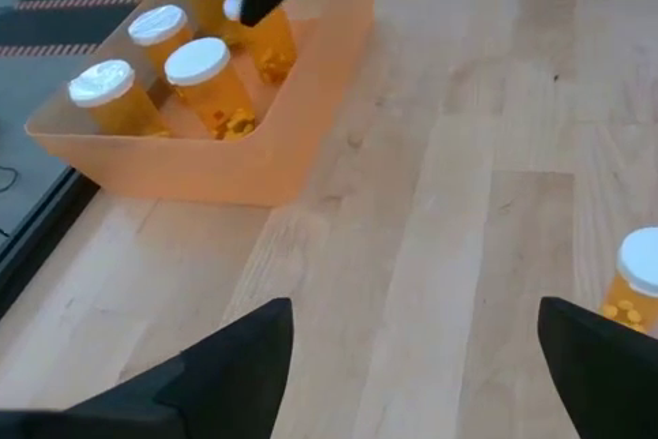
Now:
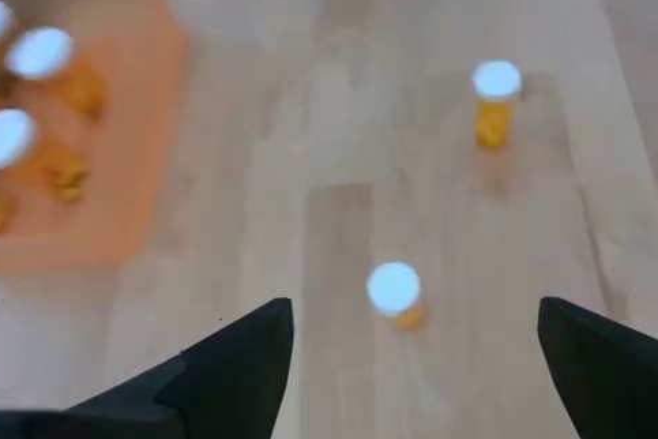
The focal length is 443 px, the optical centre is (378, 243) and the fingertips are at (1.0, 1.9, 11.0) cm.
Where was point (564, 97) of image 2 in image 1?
out of view
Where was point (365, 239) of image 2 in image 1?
[562, 234]
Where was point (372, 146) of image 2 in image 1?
[577, 139]
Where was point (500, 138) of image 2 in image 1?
out of view
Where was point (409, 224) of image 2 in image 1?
[621, 226]
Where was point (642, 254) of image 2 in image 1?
out of view
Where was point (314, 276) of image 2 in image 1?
[493, 263]
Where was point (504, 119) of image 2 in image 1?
out of view
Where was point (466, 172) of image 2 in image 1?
out of view
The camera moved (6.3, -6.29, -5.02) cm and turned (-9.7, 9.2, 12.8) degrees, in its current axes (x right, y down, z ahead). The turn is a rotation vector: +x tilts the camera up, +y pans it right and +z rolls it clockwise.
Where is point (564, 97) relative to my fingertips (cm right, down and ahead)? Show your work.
Same point in image 1: out of view, so can't triangulate
Depth ≈ 31.4 cm
Right of the camera ≈ 13.4 cm
Down from the camera ≈ -10.4 cm
From the fingertips = (right, down, depth) - fingertips = (13.4, -10.4, 31.4) - (1.0, 1.9, 11.0) = (12.4, -12.3, 20.4) cm
Between the fingers? no
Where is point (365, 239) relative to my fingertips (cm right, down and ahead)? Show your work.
Same point in image 1: (562, 234)
Lens distortion: small
Corrected for the turn = (562, 234) rotated by (9.7, -9.2, -12.8) degrees = (472, 129)
Shift in y = 129 - 239 = -110 px
Pixels from centre = 129 - 243 = -114 px
Depth = (focal length * move down - pixels from centre * move ahead) / shift = (443 * (-6.29) - (-114) * (-5.02)) / (-110) = (-2786.47 - 572.28) / (-110) = -3358.75 / (-110) = 30.5 cm
Right of the camera = (x - centre x) * depth / focal length = (365 - 378) * 30.5 / 443 = -0.9 cm
Down from the camera = (y - centre y) * depth / focal length = (239 - 243) * 30.5 / 443 = -0.3 cm
From the fingertips = (right, down, depth) - fingertips = (-0.9, -0.3, 30.5) - (1.0, 1.9, 11.0) = (-1.9, -2.2, 19.5) cm
Between the fingers? no
